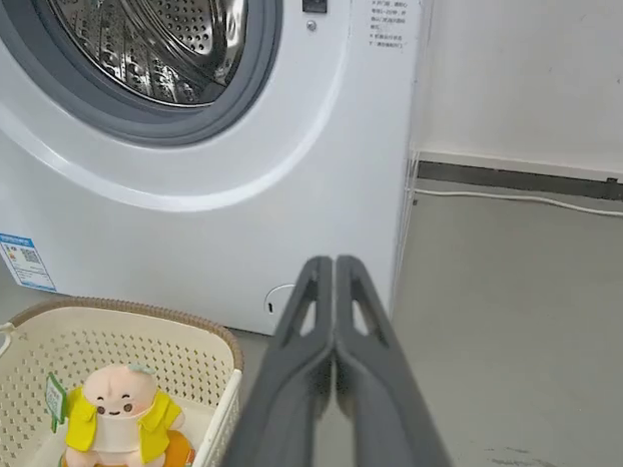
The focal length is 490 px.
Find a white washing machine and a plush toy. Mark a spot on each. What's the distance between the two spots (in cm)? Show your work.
White washing machine: pixel (175, 27), depth ~ 85.1 cm
Plush toy: pixel (121, 415), depth ~ 49.6 cm
Difference in the image plane ~ 55.3 cm
Depth difference = 85.1 - 49.6 = 35.5 cm
Distance = sqrt(difference in the image plane**2 + depth difference**2) = sqrt(55.3**2 + 35.5**2) = 65.7 cm
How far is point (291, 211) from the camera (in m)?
0.554
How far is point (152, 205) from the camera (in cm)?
60.8
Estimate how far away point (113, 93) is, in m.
0.599
